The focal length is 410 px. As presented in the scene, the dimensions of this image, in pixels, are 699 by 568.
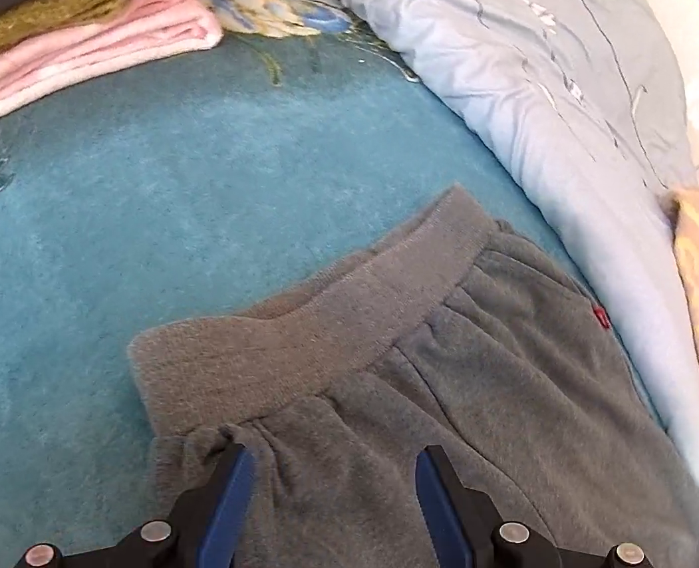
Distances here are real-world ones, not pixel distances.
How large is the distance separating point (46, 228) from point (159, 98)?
0.387 ft

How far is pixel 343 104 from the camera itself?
0.29m

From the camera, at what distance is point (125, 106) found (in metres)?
0.22

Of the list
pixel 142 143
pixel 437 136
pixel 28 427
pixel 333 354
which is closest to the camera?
pixel 28 427

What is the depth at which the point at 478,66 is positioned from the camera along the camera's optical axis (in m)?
0.33

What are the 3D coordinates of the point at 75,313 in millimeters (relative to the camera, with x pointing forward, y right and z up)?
(153, -122, -9)

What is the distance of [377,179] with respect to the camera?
0.26 meters

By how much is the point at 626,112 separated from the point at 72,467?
813 mm

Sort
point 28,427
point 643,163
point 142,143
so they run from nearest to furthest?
point 28,427, point 142,143, point 643,163

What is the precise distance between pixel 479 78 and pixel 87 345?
0.36m

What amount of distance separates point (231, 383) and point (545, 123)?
1.093 ft

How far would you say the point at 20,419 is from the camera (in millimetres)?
123

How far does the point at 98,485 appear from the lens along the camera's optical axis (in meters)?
0.12

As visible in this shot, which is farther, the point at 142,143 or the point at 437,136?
the point at 437,136

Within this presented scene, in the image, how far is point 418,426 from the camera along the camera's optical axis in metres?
0.17

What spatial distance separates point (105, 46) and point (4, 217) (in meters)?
0.14

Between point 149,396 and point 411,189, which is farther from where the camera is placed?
point 411,189

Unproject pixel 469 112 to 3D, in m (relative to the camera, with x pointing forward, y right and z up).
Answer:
(0.340, 0.109, 0.158)

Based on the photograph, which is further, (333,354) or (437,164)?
(437,164)

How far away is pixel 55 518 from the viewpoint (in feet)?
0.36

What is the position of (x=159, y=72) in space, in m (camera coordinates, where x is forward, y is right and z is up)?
(0.242, -0.130, 0.156)

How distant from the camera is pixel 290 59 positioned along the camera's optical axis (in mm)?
297

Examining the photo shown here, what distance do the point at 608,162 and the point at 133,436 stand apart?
456 millimetres
